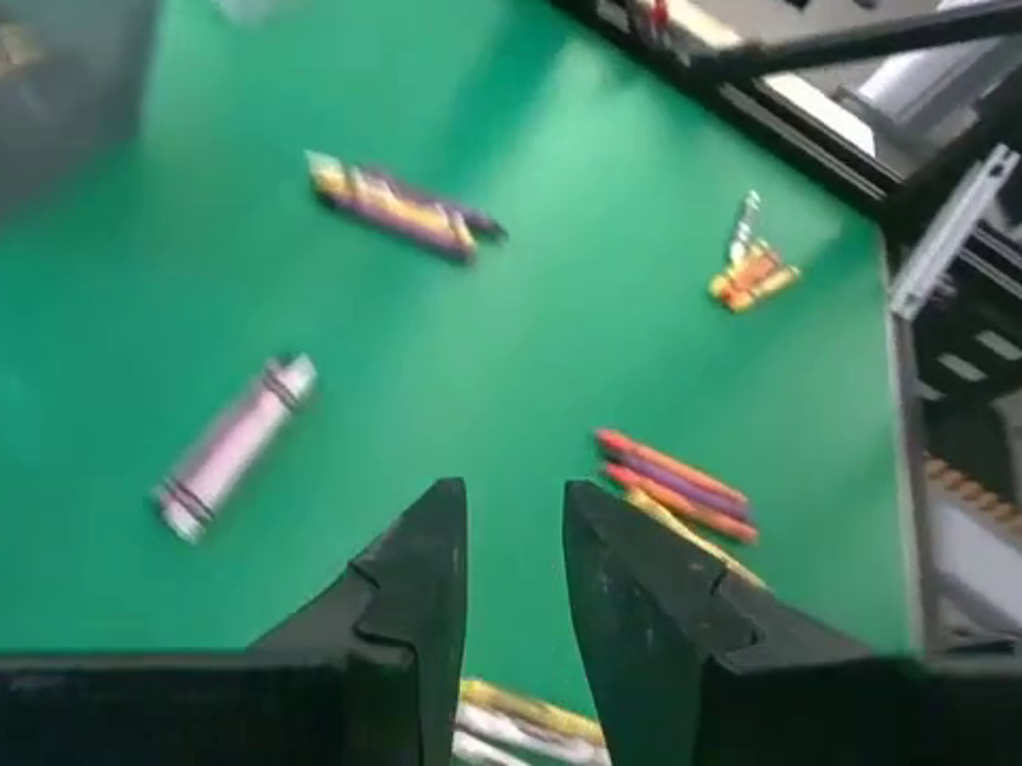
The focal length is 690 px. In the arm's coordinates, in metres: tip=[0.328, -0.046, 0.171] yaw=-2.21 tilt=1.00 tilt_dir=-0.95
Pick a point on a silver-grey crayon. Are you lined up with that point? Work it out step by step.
Silver-grey crayon: pixel (190, 492)
Where the gripper would land if it went straight down: (275, 690)
Error right in the picture ≈ -0.043 m
Error up in the picture ≈ 0.066 m
Picture right, in the arm's axes = (cos(yaw), sin(yaw)) = (cos(-2.21), sin(-2.21)) = (-0.597, -0.803)
Picture up, in the arm's axes = (-sin(yaw), cos(yaw)) = (0.803, -0.597)
Move = error right × picture right + error up × picture up = -0.043 × (-0.597, -0.803) + 0.066 × (0.803, -0.597) = (0.079, -0.005) m
Target = tip + move = (0.328, -0.046) + (0.079, -0.005) = (0.407, -0.051) m
Length of the move = √(0.079² + (-0.005)²) = 0.079 m
Lined up (within 0.02 m)? 0.079 ≥ 0.02, so no
